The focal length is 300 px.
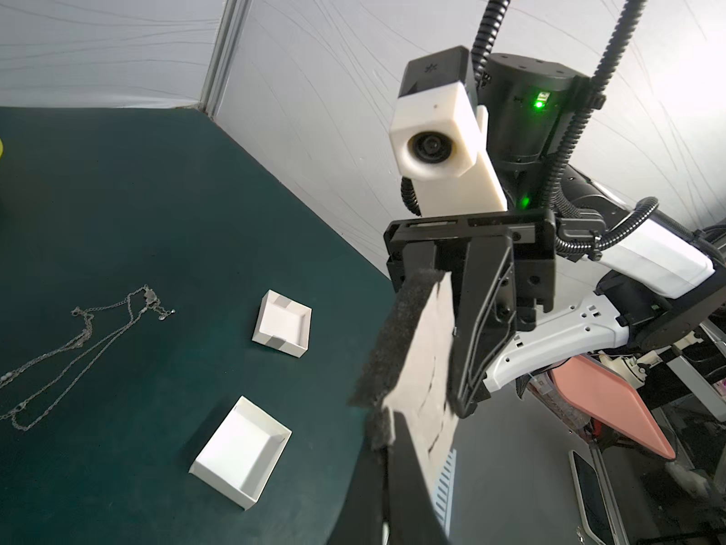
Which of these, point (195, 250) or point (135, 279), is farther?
point (195, 250)

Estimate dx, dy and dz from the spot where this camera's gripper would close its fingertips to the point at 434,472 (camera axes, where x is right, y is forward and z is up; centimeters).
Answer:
(2.0, 1.9, -2.3)

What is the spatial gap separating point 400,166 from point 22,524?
372mm

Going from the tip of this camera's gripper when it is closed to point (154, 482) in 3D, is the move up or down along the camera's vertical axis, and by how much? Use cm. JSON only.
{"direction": "down", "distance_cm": 13.7}

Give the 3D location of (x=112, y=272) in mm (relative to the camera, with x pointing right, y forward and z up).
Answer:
(-313, 406, 1)

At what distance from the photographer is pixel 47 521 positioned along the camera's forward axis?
26.1 cm

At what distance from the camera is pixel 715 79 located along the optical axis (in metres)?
0.455

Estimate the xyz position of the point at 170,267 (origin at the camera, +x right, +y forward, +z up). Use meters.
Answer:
(-0.271, 0.455, 0.007)

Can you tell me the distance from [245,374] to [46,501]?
185mm

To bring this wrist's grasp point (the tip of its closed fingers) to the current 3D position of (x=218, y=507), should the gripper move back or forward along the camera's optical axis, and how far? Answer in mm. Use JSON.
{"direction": "forward", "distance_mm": 222}

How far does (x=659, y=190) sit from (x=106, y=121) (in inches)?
40.37

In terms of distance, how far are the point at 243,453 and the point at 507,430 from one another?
1.734 ft

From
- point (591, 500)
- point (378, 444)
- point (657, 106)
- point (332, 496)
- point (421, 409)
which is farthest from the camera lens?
point (591, 500)

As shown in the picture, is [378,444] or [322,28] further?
[322,28]

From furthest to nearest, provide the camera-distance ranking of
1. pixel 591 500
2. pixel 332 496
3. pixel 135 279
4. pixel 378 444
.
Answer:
pixel 591 500 → pixel 135 279 → pixel 332 496 → pixel 378 444

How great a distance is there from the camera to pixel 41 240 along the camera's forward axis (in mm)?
386

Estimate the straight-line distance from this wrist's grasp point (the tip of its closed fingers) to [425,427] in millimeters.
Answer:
17

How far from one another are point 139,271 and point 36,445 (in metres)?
0.201

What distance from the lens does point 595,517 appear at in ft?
1.955

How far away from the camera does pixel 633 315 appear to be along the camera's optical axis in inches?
14.92

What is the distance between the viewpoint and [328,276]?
0.628 meters

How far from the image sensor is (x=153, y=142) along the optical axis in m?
0.596

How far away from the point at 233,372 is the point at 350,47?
2.009 feet

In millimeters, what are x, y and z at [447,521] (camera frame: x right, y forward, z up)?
(121, 433, -329)

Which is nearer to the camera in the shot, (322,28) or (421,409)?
(421,409)

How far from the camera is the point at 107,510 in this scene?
0.921ft

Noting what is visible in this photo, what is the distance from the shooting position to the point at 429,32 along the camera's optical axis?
1.846 feet
